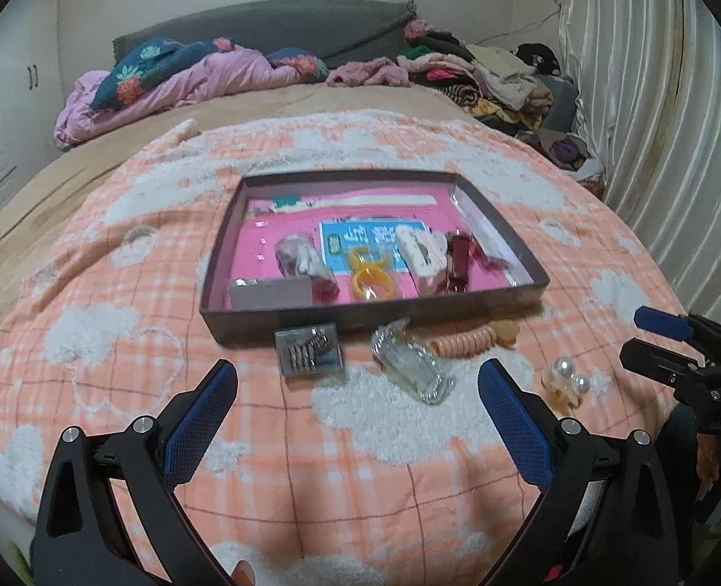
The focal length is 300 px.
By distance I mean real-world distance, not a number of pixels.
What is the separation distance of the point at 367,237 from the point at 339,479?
0.235 meters

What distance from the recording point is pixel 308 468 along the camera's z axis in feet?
0.541

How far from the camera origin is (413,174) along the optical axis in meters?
0.382

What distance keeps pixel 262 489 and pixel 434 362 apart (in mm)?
148

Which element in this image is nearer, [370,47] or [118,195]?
[118,195]

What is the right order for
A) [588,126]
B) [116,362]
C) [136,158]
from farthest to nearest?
[588,126] → [136,158] → [116,362]

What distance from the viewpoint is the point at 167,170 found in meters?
0.442

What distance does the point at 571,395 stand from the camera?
189 millimetres

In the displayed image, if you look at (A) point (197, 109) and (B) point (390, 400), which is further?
(A) point (197, 109)

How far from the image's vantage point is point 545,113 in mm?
1328

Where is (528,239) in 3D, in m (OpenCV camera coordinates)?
(0.221, -0.069, 0.342)

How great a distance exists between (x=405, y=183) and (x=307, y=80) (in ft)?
4.154

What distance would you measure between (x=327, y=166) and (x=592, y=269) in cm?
42.6

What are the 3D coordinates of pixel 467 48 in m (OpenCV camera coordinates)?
(0.722, -1.607, 1.375)

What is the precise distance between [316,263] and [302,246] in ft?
0.094

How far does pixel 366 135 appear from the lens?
1.931 feet

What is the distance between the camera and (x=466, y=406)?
0.202 metres

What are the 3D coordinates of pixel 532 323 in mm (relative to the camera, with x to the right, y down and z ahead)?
(168, 31, 254)

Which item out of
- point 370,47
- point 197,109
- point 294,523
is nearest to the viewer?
point 294,523

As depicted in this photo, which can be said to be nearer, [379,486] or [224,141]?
[379,486]

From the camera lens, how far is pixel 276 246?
0.889 ft

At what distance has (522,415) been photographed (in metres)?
0.075

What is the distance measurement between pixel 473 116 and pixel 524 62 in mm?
738
